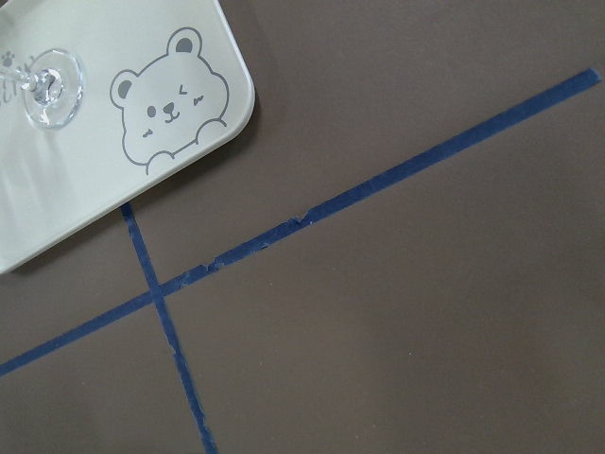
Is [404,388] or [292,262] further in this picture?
[292,262]

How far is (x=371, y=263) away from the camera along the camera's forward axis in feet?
0.930

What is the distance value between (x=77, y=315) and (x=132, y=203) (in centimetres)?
10.9

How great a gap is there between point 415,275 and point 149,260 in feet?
0.668

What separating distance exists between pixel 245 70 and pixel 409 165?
0.441 ft

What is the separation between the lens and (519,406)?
9.90 inches

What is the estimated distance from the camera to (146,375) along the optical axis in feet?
1.120

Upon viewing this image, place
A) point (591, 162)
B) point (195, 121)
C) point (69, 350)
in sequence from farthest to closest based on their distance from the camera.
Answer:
point (69, 350) > point (195, 121) > point (591, 162)

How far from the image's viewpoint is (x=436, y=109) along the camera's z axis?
10.73 inches

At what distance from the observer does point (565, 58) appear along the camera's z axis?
0.816 feet

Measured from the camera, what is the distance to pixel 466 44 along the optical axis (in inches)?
10.54

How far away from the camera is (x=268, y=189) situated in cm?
31.0

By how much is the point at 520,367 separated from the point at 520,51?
0.605 feet

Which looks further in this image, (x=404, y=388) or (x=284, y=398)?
(x=284, y=398)

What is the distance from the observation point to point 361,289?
0.285 meters

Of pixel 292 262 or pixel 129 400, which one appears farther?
pixel 129 400

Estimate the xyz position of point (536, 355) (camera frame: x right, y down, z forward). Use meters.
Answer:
(0.133, 0.074, 0.249)

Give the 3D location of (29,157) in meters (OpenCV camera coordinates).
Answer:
(-0.246, -0.061, 0.391)

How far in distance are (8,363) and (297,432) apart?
11.08 inches

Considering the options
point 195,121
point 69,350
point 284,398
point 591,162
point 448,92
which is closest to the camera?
point 591,162

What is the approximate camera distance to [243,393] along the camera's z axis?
1.024ft

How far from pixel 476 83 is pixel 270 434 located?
26.7 cm

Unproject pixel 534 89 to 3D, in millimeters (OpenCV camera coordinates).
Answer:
(134, -79, 254)
